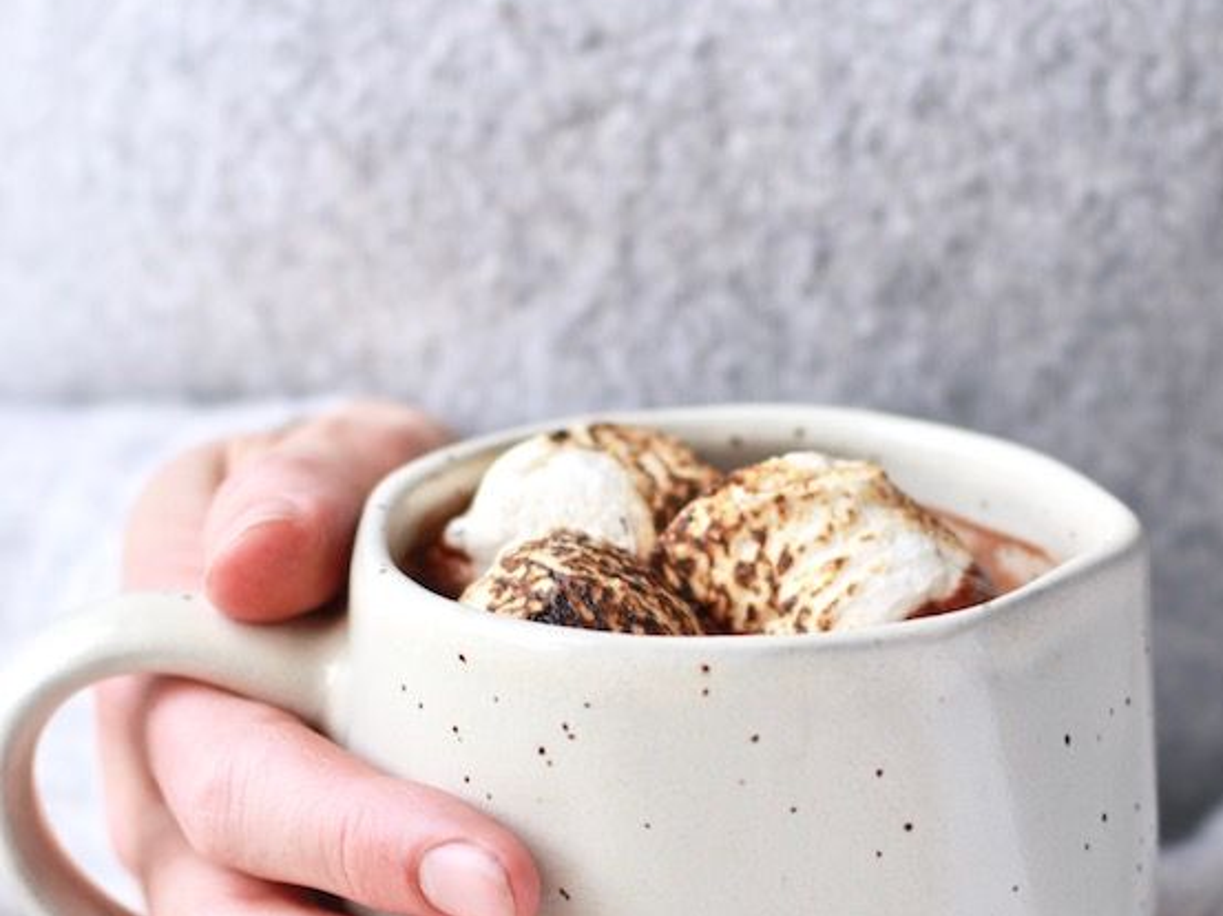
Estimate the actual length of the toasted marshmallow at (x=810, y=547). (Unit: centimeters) 3.6 cm
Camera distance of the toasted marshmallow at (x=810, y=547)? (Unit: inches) 15.2 in
